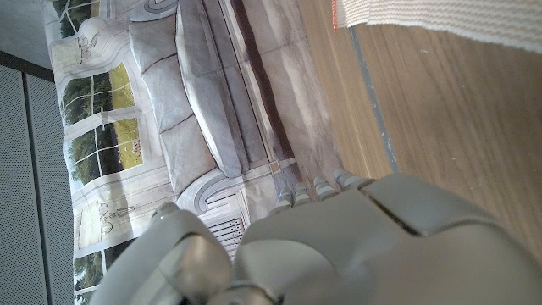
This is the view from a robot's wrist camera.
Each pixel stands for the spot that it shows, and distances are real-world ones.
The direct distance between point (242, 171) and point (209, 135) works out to 5.5 inches.
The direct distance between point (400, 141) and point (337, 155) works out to 11.7 inches.
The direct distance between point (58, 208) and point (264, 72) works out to 55.9 inches.
